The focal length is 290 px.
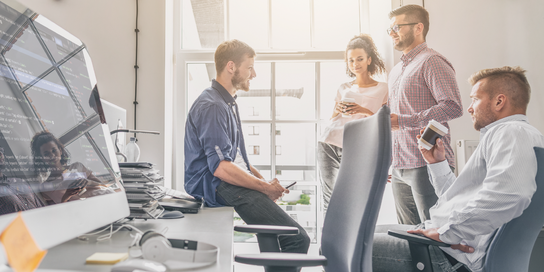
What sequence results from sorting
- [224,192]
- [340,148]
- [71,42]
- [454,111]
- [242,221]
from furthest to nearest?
[242,221] > [340,148] > [454,111] > [224,192] > [71,42]

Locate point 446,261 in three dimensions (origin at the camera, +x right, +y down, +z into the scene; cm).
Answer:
(63, 46, 106)

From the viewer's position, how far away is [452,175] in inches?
57.5

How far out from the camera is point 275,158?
7.76 feet

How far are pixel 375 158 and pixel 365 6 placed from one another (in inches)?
87.4

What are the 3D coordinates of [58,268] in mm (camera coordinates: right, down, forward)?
(-337, 210, 459)

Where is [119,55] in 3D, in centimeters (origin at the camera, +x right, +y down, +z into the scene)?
(-108, -57, 206)

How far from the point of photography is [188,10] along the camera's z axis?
2445 mm

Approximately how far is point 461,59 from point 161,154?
233 centimetres

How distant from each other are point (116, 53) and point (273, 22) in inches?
48.6

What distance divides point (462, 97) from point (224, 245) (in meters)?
2.18

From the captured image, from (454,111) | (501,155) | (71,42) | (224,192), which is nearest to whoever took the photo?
(71,42)

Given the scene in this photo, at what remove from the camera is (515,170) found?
0.94m

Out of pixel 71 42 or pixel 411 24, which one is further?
pixel 411 24

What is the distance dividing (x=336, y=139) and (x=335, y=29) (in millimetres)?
1029

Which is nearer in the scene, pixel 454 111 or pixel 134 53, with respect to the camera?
pixel 454 111

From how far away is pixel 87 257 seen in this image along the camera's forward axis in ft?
1.72

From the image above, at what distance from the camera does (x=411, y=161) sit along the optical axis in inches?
68.0

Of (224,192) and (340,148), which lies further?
(340,148)

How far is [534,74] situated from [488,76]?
1.20 m

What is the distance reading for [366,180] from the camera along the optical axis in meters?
0.73

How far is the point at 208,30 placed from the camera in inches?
96.1

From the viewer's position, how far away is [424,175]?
168cm
